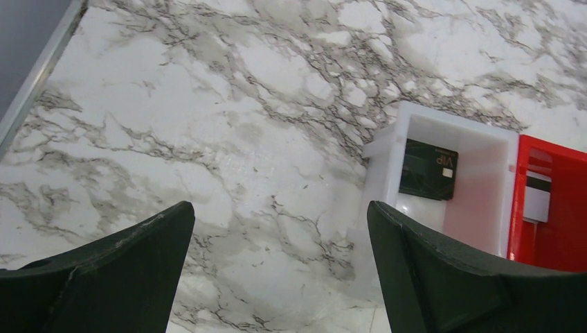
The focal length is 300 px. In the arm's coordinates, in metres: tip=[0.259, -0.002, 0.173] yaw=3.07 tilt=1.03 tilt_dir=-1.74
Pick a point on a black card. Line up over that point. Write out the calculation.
Black card: pixel (428, 171)
Spot straight below the gripper: (263, 211)
Error right in the picture: about 0.179 m
Error up in the picture: about 0.043 m
Picture right, in the arm's axes = (cos(yaw), sin(yaw)) = (cos(3.07), sin(3.07)) = (-0.997, 0.072)
Picture up, in the arm's axes = (-sin(yaw), cos(yaw)) = (-0.072, -0.997)
Move = error right * picture right + error up * picture up = 0.179 * (-0.997, 0.072) + 0.043 * (-0.072, -0.997) = (-0.182, -0.030) m
New position = tip + move = (0.259, -0.002) + (-0.182, -0.030) = (0.077, -0.032) m
Length of the move = sqrt((-0.182)^2 + (-0.030)^2) = 0.184 m
Lined up to begin with (within 0.02 m)? 0.184 >= 0.02, so no
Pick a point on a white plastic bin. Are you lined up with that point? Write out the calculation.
White plastic bin: pixel (469, 218)
Spot straight below the gripper: (263, 211)
Error right in the picture: about 0.205 m
Error up in the picture: about -0.007 m
Picture right, in the arm's axes = (cos(yaw), sin(yaw)) = (cos(3.07), sin(3.07)) = (-0.997, 0.072)
Picture up, in the arm's axes = (-sin(yaw), cos(yaw)) = (-0.072, -0.997)
Move = error right * picture right + error up * picture up = 0.205 * (-0.997, 0.072) + (-0.007) * (-0.072, -0.997) = (-0.204, 0.022) m
New position = tip + move = (0.259, -0.002) + (-0.204, 0.022) = (0.055, 0.020) m
Length of the move = sqrt((-0.204)^2 + 0.022^2) = 0.205 m
Lined up (within 0.02 m)? 0.205 >= 0.02, so no
